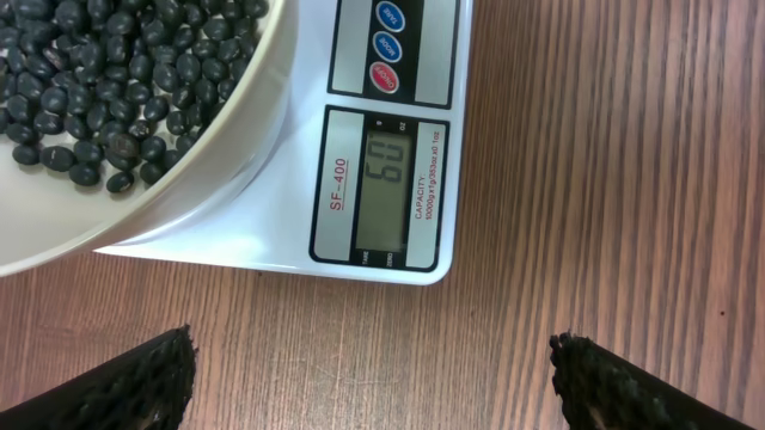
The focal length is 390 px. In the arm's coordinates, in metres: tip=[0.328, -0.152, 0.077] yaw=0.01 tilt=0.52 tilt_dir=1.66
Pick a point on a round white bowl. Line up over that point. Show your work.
Round white bowl: pixel (62, 219)
Where the gripper would land: (390, 300)
Gap right in the picture ≈ -0.116 m
Gap up in the picture ≈ 0.034 m
Picture right, in the arm's axes = (cos(yaw), sin(yaw)) = (cos(0.01), sin(0.01)) = (1.000, 0.010)
Picture up, in the arm's axes = (-sin(yaw), cos(yaw)) = (-0.010, 1.000)
Move = gap right × picture right + gap up × picture up = -0.116 × (1.000, 0.010) + 0.034 × (-0.010, 1.000) = (-0.116, 0.033) m
Target = tip + move = (0.328, -0.152) + (-0.116, 0.033) = (0.212, -0.119) m
Distance to move = √((-0.116)² + 0.033²) = 0.121 m
Lined up already (within 0.02 m)? 0.121 ≥ 0.02, so no
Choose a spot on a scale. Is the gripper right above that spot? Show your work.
Scale: pixel (343, 209)
Where the gripper would land: (390, 300)
Gap right in the picture ≈ -0.020 m
Gap up in the picture ≈ 0.041 m
Picture right, in the arm's axes = (cos(yaw), sin(yaw)) = (cos(0.01), sin(0.01)) = (1.000, 0.010)
Picture up, in the arm's axes = (-sin(yaw), cos(yaw)) = (-0.010, 1.000)
Move = gap right × picture right + gap up × picture up = -0.020 × (1.000, 0.010) + 0.041 × (-0.010, 1.000) = (-0.020, 0.041) m
Target = tip + move = (0.328, -0.152) + (-0.020, 0.041) = (0.308, -0.111) m
Distance to move = √((-0.020)² + 0.041²) = 0.046 m
Lined up (within 0.02 m)? 0.046 ≥ 0.02, so no
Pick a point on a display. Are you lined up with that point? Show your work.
Display: pixel (384, 203)
Where the gripper would land: (390, 300)
Gap right in the picture ≈ -0.003 m
Gap up in the picture ≈ 0.044 m
Picture right, in the arm's axes = (cos(yaw), sin(yaw)) = (cos(0.01), sin(0.01)) = (1.000, 0.010)
Picture up, in the arm's axes = (-sin(yaw), cos(yaw)) = (-0.010, 1.000)
Move = gap right × picture right + gap up × picture up = -0.003 × (1.000, 0.010) + 0.044 × (-0.010, 1.000) = (-0.003, 0.044) m
Target = tip + move = (0.328, -0.152) + (-0.003, 0.044) = (0.325, -0.108) m
Distance to move = √((-0.003)² + 0.044²) = 0.044 m
Lined up (within 0.02 m)? 0.044 ≥ 0.02, so no
